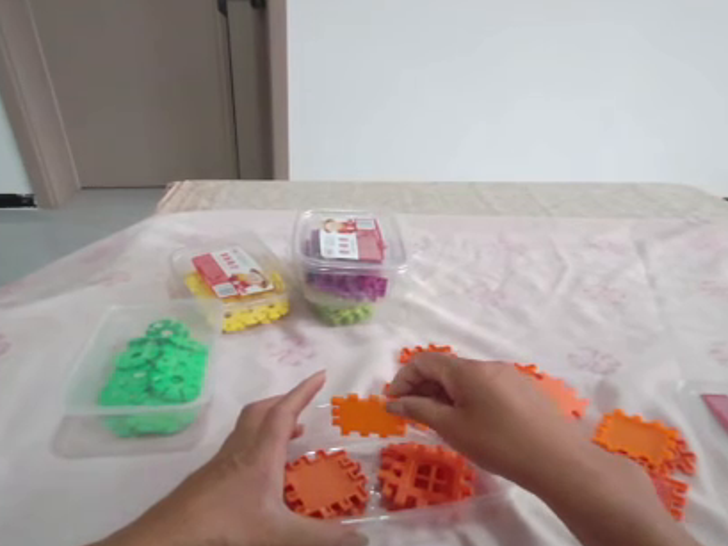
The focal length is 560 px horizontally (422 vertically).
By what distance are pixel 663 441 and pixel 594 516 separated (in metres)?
0.21

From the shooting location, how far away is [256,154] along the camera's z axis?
212.4 centimetres

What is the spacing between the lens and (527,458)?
0.988 feet

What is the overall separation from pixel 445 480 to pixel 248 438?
14.1 cm

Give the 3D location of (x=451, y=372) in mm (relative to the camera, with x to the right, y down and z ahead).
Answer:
(51, 79, 345)

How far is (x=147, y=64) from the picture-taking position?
1797mm

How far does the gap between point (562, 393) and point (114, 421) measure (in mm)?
374

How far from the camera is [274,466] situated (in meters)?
0.34

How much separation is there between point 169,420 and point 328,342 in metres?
0.18

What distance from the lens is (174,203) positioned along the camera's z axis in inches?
35.20

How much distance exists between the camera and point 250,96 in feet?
6.41

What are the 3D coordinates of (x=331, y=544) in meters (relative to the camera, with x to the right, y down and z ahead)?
(-0.020, 0.194, 0.315)

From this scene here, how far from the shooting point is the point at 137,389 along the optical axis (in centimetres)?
45.1

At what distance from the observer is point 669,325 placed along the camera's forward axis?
24.67 inches

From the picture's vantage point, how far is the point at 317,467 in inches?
15.84

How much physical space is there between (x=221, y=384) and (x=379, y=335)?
16.8 centimetres

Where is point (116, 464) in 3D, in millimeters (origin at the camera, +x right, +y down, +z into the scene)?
(-181, 183, 405)
